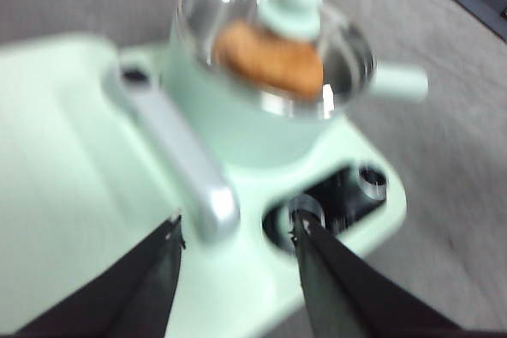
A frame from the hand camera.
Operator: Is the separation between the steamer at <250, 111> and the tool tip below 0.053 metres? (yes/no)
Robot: no
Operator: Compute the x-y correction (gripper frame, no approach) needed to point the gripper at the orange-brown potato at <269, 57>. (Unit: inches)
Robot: right 0.9 inches; up 0.9 inches
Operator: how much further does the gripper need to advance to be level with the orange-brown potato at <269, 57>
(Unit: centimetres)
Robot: 17.5 centimetres
